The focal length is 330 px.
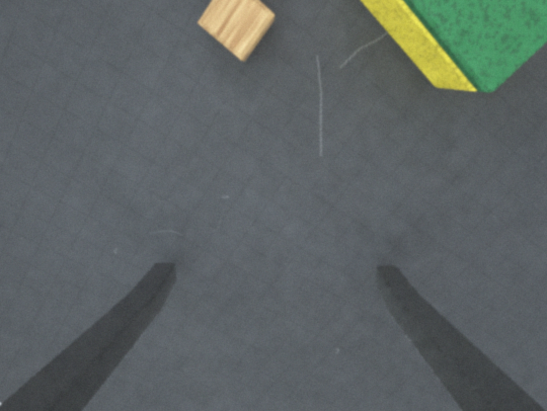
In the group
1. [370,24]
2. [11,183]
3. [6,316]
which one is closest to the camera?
[370,24]

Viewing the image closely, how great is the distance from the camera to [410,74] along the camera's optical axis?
0.130 m

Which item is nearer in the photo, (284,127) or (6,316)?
(284,127)

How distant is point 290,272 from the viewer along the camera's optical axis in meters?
0.165

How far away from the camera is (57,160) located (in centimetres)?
14.2

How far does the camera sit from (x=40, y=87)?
0.130 meters

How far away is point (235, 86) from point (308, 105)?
30 millimetres

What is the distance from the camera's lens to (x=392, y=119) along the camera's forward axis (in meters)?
0.137

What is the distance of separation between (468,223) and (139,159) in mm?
154

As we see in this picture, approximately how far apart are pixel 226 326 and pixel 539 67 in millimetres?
185

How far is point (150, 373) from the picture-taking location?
18.9cm

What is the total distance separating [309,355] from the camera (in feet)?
0.609

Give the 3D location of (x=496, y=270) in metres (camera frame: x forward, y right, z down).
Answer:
(0.166, 0.113, 0.033)

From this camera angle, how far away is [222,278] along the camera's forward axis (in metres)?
0.165

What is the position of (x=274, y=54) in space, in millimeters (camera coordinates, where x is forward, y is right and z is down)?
(127, 1, -59)

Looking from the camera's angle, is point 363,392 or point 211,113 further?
point 363,392

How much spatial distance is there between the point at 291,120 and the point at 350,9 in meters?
0.046
